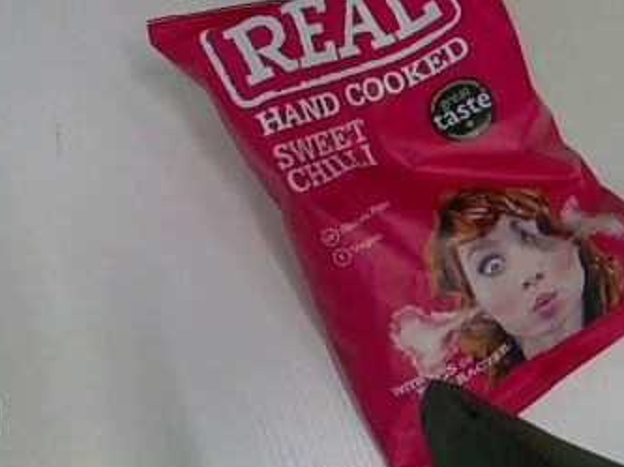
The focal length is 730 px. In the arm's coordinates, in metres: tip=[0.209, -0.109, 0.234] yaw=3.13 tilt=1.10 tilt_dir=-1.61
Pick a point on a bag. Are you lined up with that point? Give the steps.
Bag: at (469, 254)
Where the gripper would land if lowered vertically: (196, 447)
Offset right in the image: about 0.125 m
Offset up in the image: about 0.088 m
Image right, in the arm's axes = (cos(yaw), sin(yaw)) = (cos(3.13), sin(3.13)) = (-1.000, 0.012)
Image up, in the arm's axes = (-sin(yaw), cos(yaw)) = (-0.012, -1.000)
Move = offset right * image right + offset up * image up = 0.125 * (-1.000, 0.012) + 0.088 * (-0.012, -1.000) = (-0.126, -0.086) m
Goal = tip + move = (0.209, -0.109) + (-0.126, -0.086) = (0.083, -0.195) m
Length of the move = sqrt((-0.126)^2 + (-0.086)^2) = 0.153 m
Lined up (within 0.02 m)? 0.153 >= 0.02, so no
